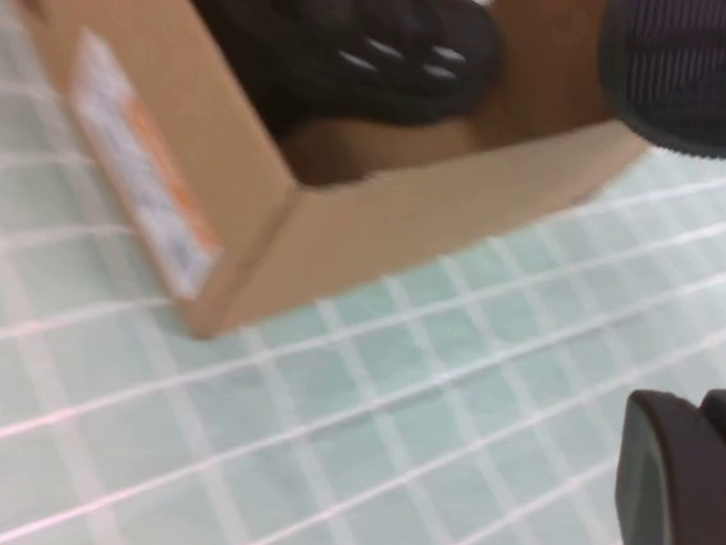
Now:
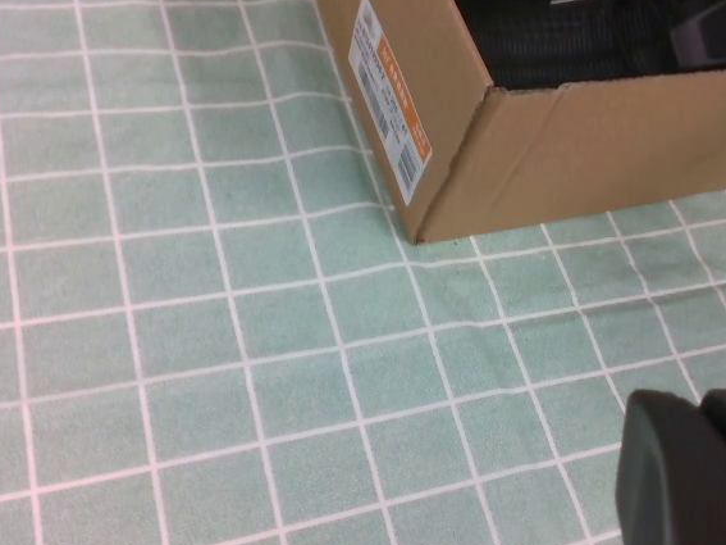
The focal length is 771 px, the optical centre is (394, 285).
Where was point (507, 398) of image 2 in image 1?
[307, 531]
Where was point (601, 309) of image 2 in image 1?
[397, 402]
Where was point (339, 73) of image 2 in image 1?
[67, 125]
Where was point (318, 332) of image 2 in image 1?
[57, 491]
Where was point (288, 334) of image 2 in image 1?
[18, 498]
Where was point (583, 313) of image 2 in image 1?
[379, 410]
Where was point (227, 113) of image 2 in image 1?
out of view
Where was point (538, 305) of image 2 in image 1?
[332, 408]
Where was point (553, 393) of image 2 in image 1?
[356, 514]
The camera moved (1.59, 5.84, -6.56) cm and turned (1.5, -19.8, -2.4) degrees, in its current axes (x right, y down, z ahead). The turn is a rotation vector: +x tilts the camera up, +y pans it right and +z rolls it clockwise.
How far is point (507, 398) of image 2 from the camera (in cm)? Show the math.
Match in image 1: (307, 531)
Lens distortion: small
With the camera's turn undone = (307, 531) rotated by (-1.5, 19.8, 2.4) degrees = (566, 560)
Shift in y = 560 - 398 = 162 px
Pixels from centre = 560 - 285 = 275 px
Depth = (focal length × move down - pixels from centre × move ahead) / shift = (771 × 5.84 - 275 × (-6.56)) / 162 = (4502.64 - (-1804)) / 162 = 6306.64 / 162 = 38.9 cm
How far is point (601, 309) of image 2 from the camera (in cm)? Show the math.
Match in image 1: (397, 402)
Lens distortion: small
With the camera's turn undone = (397, 402) rotated by (-1.5, 19.8, 2.4) degrees = (670, 437)
Shift in y = 437 - 309 = 128 px
Pixels from centre = 437 - 285 = 152 px
Depth = (focal length × move down - pixels from centre × move ahead) / shift = (771 × 5.84 - 152 × (-6.56)) / 128 = (4502.64 - (-997.12)) / 128 = 5499.76 / 128 = 43.0 cm
